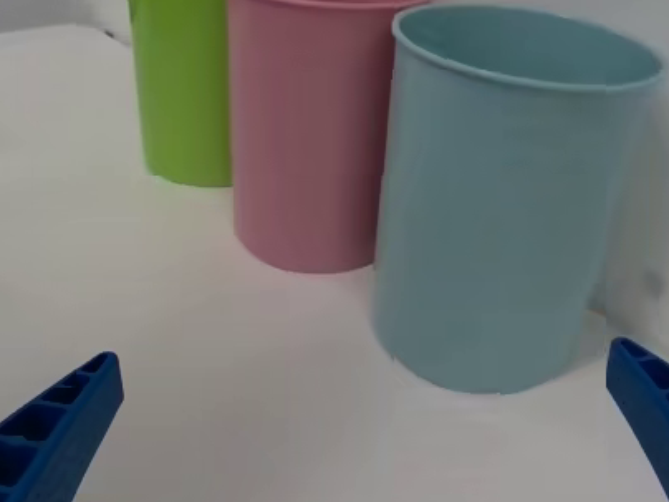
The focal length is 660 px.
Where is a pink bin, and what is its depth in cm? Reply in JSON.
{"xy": [310, 67], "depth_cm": 44.5}
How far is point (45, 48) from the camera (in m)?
0.94
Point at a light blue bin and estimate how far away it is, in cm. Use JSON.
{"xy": [504, 169], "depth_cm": 35.2}
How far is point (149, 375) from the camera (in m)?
0.42
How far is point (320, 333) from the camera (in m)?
0.47
